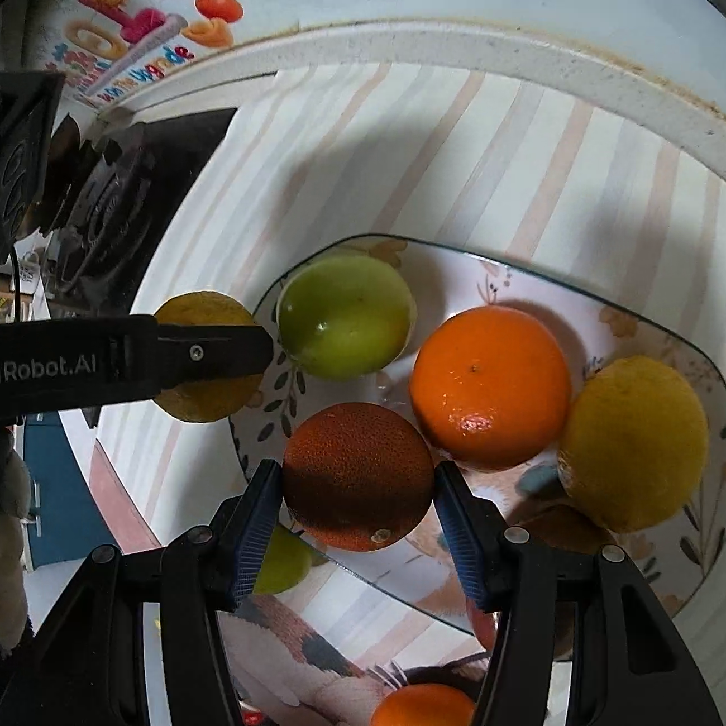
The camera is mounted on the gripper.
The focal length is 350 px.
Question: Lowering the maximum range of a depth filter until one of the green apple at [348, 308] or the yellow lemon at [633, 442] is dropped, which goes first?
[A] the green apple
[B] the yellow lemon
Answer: [A] the green apple

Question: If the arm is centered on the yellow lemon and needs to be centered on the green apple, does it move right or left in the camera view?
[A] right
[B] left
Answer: [B] left

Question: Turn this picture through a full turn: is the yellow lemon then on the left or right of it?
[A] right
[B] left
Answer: [A] right

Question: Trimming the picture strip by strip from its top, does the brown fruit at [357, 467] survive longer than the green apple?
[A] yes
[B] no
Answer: [A] yes

